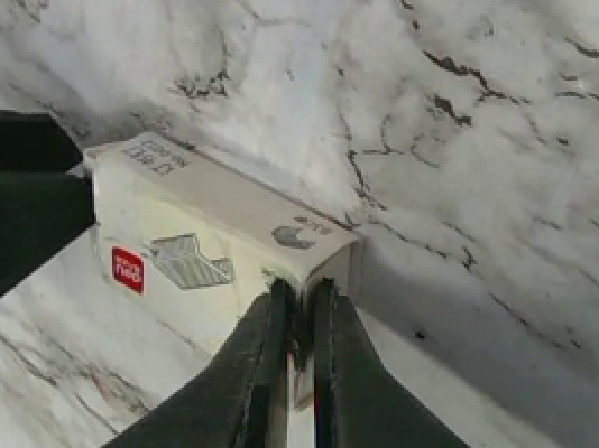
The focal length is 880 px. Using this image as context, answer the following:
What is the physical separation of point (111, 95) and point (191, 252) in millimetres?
45

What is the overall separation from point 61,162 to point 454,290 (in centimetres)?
9.3

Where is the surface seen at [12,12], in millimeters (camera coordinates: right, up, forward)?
(-64, 48, 199)

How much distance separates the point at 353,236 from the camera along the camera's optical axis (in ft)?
0.488

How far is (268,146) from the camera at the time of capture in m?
0.157

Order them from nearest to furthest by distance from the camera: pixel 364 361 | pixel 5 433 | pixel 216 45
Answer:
1. pixel 364 361
2. pixel 216 45
3. pixel 5 433

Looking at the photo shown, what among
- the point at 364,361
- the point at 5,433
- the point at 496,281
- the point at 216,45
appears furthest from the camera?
the point at 5,433

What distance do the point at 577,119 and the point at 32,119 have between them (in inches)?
4.52

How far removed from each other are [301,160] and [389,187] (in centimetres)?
1.9

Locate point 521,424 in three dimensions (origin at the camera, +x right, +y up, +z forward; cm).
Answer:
(3.6, -3.2, 14.2)

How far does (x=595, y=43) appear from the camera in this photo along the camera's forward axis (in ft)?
0.351

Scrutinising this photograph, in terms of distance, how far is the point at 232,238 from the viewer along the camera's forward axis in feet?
0.494

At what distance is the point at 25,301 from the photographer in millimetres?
258

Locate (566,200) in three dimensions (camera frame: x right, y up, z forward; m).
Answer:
(0.037, 0.003, 0.119)

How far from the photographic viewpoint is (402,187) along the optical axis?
139 mm

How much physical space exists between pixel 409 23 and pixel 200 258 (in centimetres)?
5.9

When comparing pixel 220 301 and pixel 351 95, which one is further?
pixel 220 301

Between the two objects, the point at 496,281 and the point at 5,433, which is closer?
the point at 496,281

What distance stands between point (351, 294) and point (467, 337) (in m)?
0.023

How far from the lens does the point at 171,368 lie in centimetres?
21.5

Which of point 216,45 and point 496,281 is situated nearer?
point 496,281

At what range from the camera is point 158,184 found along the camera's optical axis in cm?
16.1

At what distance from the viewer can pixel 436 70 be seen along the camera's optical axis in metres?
0.125
